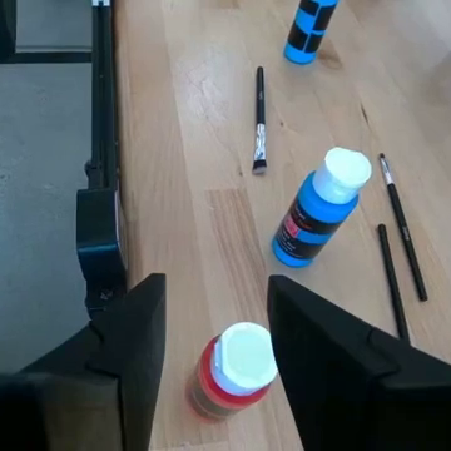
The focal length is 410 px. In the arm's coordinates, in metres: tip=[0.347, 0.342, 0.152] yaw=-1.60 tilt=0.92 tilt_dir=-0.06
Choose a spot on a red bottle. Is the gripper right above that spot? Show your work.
Red bottle: pixel (233, 368)
Spot straight below the gripper: (197, 372)
Gap right in the image ≈ 0.012 m
Gap up in the image ≈ -0.006 m
Image right, in the arm's axes = (cos(yaw), sin(yaw)) = (cos(-1.60), sin(-1.60)) = (-0.029, -1.000)
Image up, in the arm's axes = (-sin(yaw), cos(yaw)) = (1.000, -0.029)
Move = gap right × image right + gap up × image up = 0.012 × (-0.029, -1.000) + (-0.006) × (1.000, -0.029) = (-0.006, -0.012) m
Target = tip + move = (0.347, 0.342) + (-0.006, -0.012) = (0.341, 0.330) m
Distance to move = √((-0.006)² + (-0.012)²) = 0.013 m
Lined up (within 0.02 m)? 0.013 < 0.02, so yes
